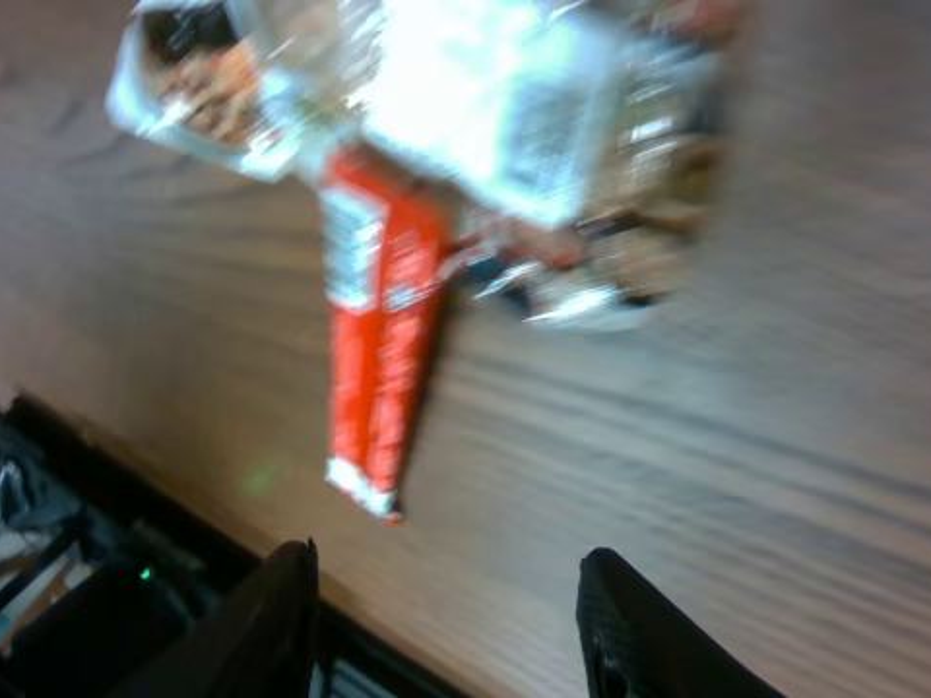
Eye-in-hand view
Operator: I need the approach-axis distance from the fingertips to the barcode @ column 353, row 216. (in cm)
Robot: Roughly 7.8 cm
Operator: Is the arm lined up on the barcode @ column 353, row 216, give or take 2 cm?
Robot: No
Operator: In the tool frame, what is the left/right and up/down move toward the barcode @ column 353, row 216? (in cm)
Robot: 2.4 cm left / 3.7 cm up
